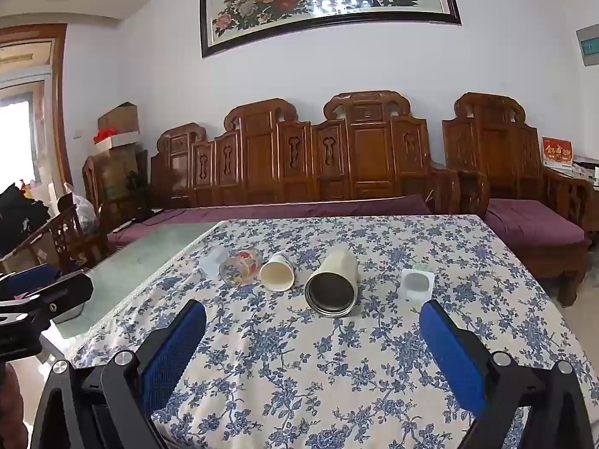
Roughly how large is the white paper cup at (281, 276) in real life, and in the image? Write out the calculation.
Physical size ≈ 7.2 cm
Edge pixels: (267, 262), (291, 286)
Apparent size = √((291 - 267)² + (286 - 262)²) = 34 px
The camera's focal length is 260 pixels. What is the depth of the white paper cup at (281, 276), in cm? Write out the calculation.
Depth = focal length × physical size / apparent size = 260 × 7.2 / 34 = 55.1 cm
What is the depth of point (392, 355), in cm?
35.0
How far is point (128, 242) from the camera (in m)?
1.36
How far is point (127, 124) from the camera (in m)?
1.76
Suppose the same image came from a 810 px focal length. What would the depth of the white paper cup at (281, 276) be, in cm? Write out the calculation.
Depth = focal length × physical size / apparent size = 810 × 7.2 / 34 = 171.5 cm
